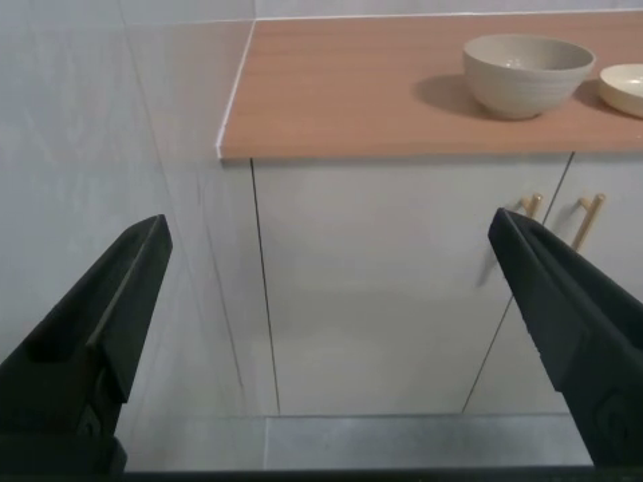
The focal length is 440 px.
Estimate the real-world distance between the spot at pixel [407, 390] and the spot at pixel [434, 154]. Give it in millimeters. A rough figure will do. 557 millimeters
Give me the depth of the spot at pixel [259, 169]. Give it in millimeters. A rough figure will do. 493 millimeters
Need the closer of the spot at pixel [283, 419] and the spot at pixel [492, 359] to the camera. The spot at pixel [492, 359]
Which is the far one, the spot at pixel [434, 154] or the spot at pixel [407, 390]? The spot at pixel [407, 390]
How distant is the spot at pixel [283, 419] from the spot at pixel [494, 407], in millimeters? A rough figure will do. 473 millimeters
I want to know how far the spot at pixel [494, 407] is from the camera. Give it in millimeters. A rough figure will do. 970 millimeters
